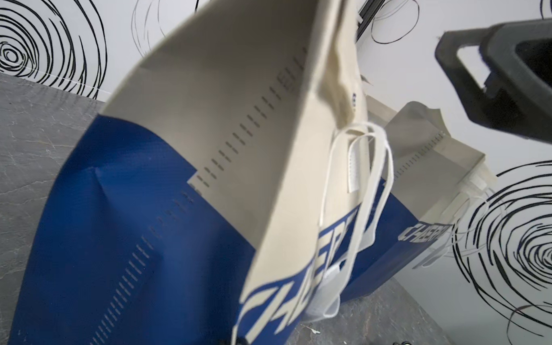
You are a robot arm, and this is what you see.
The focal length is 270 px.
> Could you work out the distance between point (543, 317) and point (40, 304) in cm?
about 84 centimetres
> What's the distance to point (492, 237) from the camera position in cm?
about 68 centimetres
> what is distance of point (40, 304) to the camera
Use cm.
about 11 centimetres
